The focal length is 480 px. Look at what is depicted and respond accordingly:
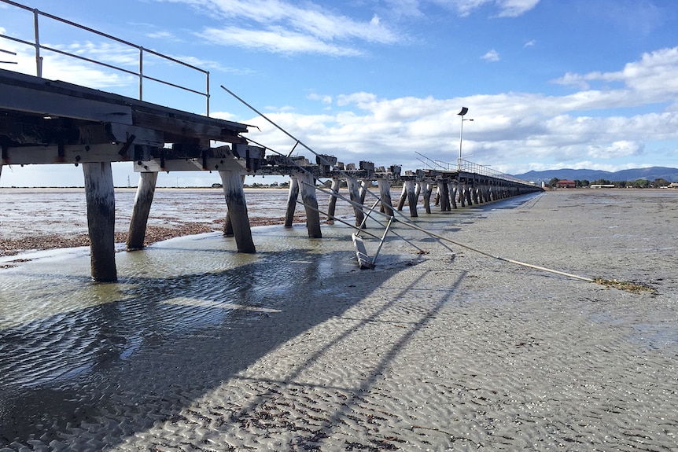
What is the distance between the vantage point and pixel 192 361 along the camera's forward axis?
578 cm

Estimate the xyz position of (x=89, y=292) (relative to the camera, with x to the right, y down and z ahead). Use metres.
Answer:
(-4.84, 1.28, 9.27)

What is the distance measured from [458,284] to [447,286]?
340 mm

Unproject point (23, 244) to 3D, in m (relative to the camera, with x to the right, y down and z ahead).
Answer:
(-10.41, 0.60, 15.77)

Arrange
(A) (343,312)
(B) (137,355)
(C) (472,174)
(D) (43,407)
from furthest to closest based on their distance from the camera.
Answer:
1. (C) (472,174)
2. (A) (343,312)
3. (B) (137,355)
4. (D) (43,407)

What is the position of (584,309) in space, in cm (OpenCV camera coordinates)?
(403, 137, 785)

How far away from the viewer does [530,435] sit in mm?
4004

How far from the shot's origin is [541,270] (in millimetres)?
11094

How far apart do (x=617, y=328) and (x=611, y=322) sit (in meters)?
0.31

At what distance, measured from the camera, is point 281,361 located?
570 centimetres

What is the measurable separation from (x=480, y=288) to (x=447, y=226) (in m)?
14.0

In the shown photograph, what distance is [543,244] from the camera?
50.9 ft

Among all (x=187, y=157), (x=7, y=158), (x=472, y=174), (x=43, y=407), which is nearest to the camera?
(x=43, y=407)

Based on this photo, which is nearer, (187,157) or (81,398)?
(81,398)

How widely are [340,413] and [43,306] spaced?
641cm

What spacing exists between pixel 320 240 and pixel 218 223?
891cm

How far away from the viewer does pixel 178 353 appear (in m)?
6.06

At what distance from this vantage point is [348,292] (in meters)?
9.29

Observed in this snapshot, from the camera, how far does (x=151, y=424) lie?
4301 mm

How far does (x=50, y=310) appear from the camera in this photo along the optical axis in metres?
8.03

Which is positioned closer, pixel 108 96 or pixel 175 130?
pixel 108 96

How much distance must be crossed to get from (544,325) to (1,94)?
8.68m

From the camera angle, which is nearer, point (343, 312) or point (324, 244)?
point (343, 312)
